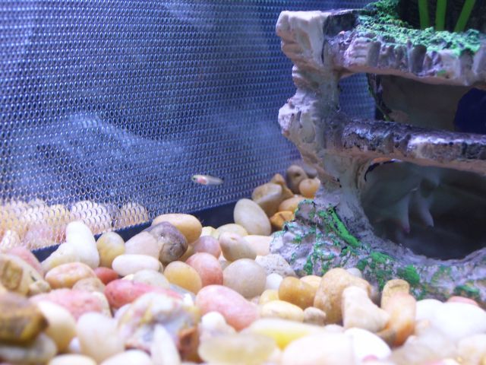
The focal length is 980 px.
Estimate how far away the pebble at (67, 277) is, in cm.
40.5
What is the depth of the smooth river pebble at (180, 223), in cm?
47.5
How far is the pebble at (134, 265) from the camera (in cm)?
42.0
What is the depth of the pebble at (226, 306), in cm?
36.2
